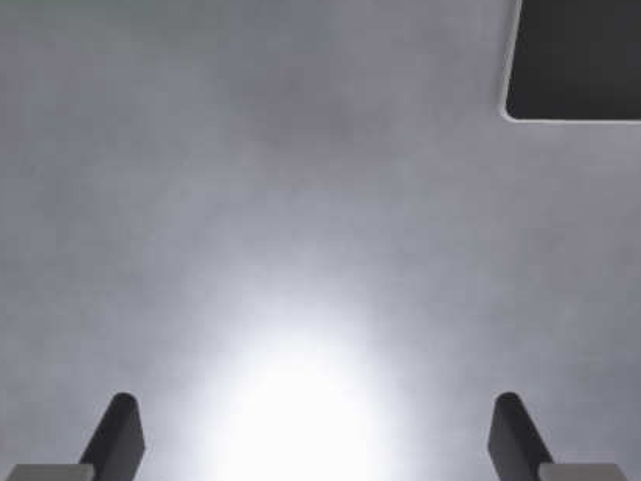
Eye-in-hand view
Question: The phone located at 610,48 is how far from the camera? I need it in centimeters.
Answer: 26.1 centimeters.

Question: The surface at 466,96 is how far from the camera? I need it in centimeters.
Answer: 27.7 centimeters.

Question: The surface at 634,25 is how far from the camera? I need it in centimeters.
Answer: 25.7 centimeters.

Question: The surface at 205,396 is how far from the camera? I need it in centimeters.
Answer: 35.3 centimeters.

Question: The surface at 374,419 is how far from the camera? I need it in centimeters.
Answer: 36.4 centimeters.

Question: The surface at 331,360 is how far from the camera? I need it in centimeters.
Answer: 34.3 centimeters.

